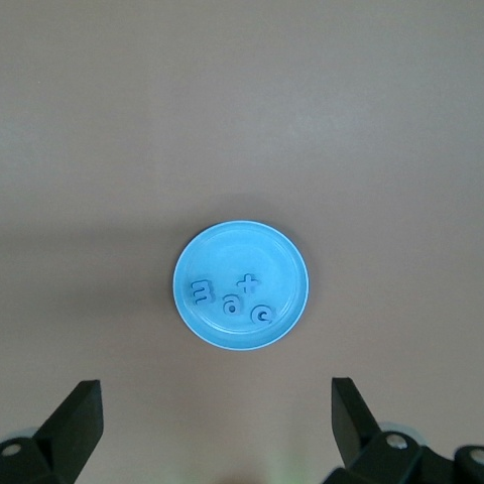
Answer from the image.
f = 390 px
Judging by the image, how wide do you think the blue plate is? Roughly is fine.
0.20 metres.
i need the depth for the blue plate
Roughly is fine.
0.59 metres.
